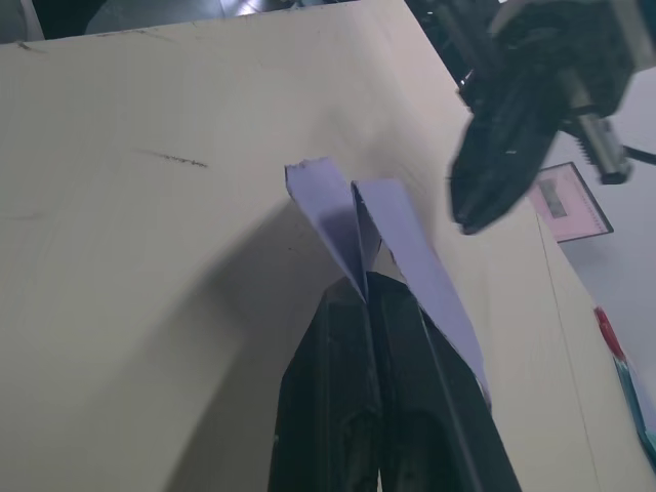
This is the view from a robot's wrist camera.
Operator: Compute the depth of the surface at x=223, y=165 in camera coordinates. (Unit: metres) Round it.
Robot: 0.12m.
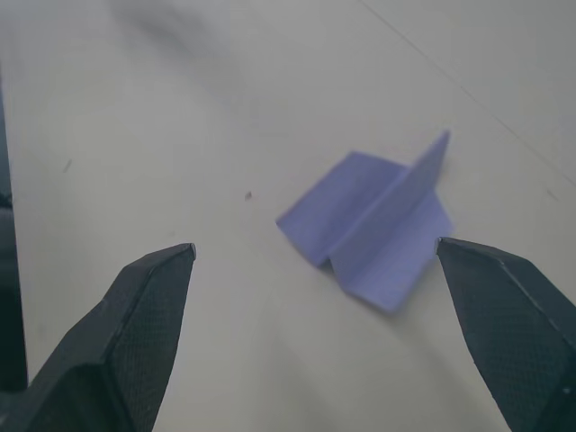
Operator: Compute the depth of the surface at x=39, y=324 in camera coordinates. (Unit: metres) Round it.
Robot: 0.21m.
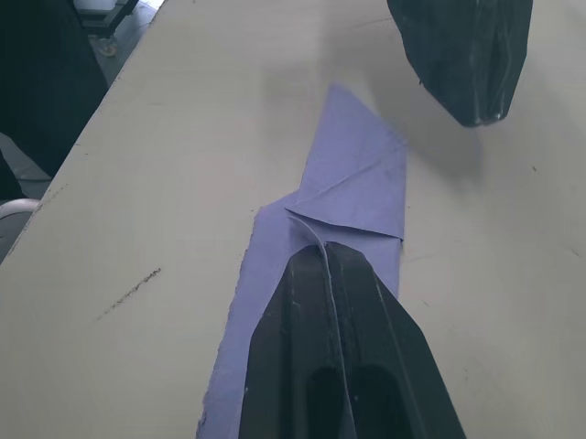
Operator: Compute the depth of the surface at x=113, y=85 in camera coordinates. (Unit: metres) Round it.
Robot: 0.15m.
